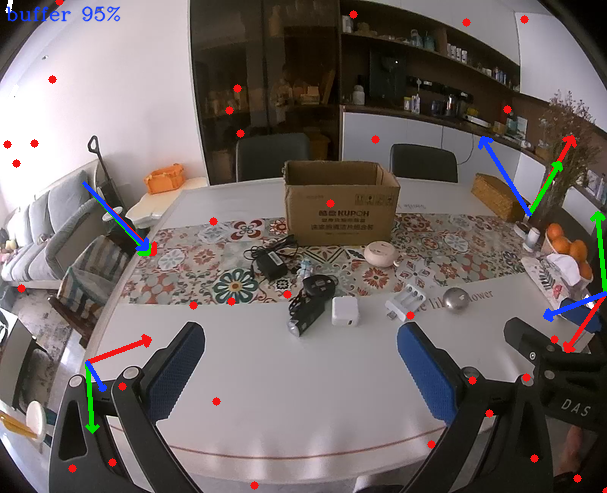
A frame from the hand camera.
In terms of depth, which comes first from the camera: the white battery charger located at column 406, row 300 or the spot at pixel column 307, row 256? the white battery charger located at column 406, row 300
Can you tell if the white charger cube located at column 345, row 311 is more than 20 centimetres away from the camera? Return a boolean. true
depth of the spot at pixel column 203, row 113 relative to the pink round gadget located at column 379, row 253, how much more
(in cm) 68.3 centimetres
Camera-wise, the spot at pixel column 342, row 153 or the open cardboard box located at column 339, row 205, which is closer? the open cardboard box located at column 339, row 205
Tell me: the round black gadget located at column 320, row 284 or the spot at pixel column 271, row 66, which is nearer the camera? the round black gadget located at column 320, row 284
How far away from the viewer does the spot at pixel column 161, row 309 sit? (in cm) 39.1 centimetres
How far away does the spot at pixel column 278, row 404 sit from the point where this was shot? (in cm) 26.9 centimetres
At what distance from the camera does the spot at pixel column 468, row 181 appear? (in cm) 127.1 centimetres
